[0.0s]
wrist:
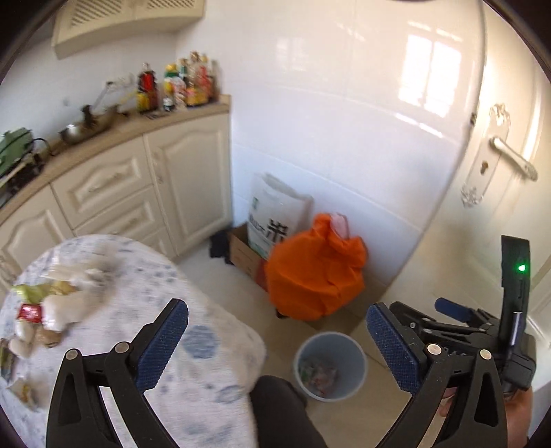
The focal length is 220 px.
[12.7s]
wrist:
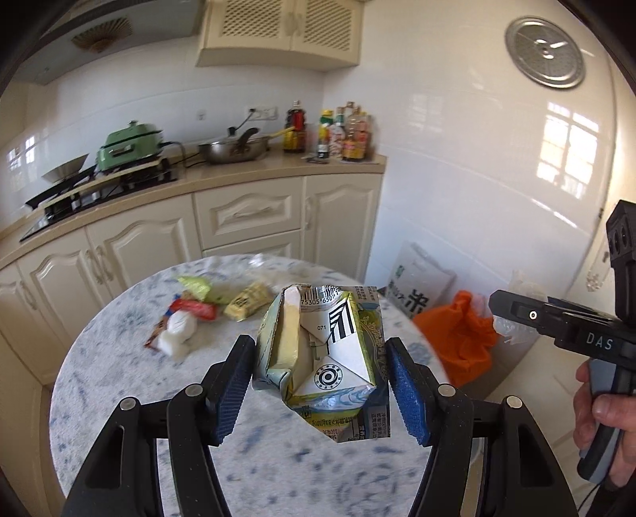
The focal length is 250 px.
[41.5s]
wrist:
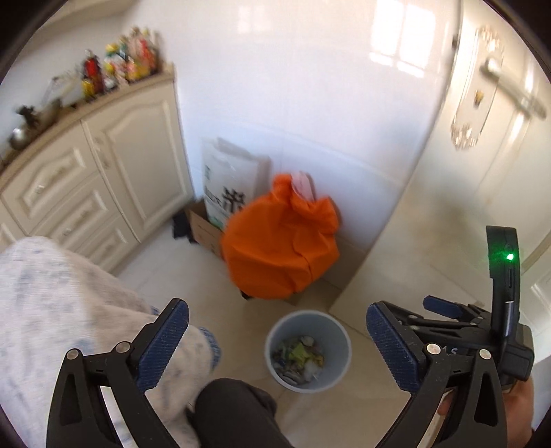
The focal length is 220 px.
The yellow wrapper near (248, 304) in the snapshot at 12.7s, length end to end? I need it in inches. 2.9 inches or so.
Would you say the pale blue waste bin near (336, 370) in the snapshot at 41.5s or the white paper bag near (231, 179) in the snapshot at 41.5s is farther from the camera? That's the white paper bag.
